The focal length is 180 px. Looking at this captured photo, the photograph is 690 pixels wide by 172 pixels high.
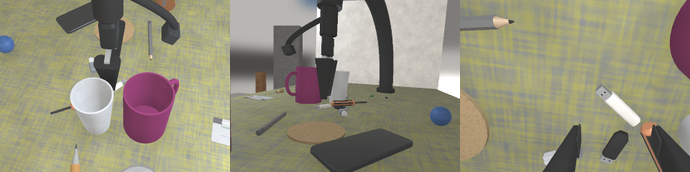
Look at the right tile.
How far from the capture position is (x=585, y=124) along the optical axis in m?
0.180

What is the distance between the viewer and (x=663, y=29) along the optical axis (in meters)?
0.129

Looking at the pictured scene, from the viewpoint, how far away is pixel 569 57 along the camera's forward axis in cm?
15.1

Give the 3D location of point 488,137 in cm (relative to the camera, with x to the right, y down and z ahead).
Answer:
(-8.8, 5.3, 20.2)

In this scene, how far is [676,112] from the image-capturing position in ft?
0.523

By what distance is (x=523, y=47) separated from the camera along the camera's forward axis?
15.2 cm

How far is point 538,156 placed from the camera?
207mm

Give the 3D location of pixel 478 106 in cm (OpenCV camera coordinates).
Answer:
(-8.9, 1.9, 18.4)

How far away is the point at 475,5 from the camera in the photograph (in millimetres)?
143

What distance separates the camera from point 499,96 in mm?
177

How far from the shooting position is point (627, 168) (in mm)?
199

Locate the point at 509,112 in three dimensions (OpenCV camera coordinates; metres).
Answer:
(-0.062, 0.026, 0.185)
